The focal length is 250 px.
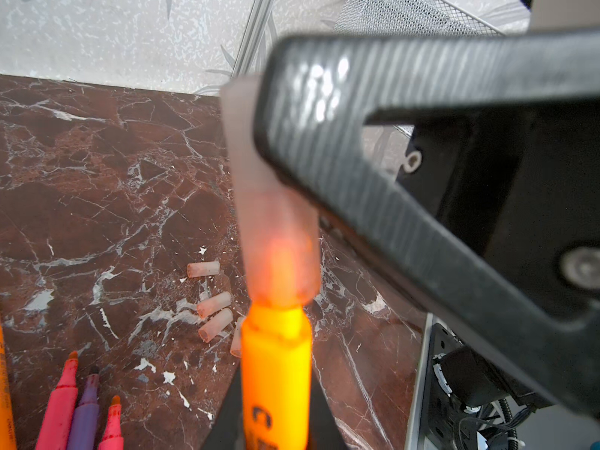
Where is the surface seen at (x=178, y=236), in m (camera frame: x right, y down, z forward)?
(-0.158, 0.014, 0.313)

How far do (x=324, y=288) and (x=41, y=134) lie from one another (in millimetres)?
440

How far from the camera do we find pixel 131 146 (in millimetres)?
378

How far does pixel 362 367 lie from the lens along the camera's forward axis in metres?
0.33

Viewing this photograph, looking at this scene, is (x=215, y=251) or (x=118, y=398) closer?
(x=118, y=398)

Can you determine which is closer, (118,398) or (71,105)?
(118,398)

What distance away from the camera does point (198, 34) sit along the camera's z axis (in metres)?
0.59

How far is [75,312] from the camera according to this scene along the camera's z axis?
0.20 metres

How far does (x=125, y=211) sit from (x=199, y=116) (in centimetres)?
34.4

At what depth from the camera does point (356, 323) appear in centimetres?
37.8

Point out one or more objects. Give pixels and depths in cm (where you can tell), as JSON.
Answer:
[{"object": "pink pen", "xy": [59, 405], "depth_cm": 15.5}, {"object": "desk", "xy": [34, 175], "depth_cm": 26.3}, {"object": "purple pen", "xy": [86, 409]}, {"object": "pale translucent cap", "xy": [270, 233]}]

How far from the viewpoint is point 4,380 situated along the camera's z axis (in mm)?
151

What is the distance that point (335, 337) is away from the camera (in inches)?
13.37

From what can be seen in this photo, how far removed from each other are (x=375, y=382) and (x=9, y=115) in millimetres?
571

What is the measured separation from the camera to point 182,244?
309 millimetres

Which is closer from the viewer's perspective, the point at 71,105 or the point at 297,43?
the point at 297,43

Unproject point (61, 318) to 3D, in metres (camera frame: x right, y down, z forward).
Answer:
(-0.202, 0.074, 0.195)

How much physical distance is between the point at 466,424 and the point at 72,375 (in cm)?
23.8
